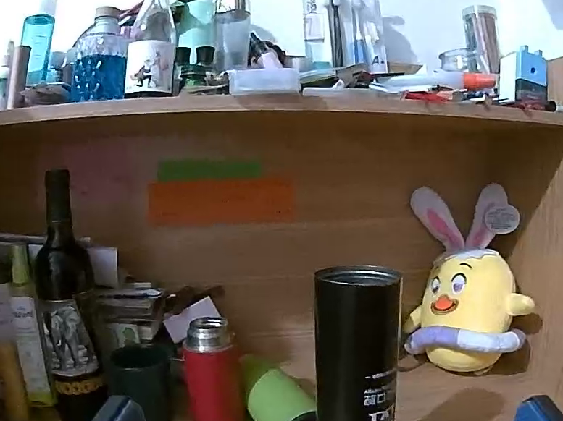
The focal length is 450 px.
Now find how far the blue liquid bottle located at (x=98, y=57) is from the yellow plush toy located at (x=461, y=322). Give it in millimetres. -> 547 mm.
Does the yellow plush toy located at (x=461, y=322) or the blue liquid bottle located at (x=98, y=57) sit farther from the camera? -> The yellow plush toy.
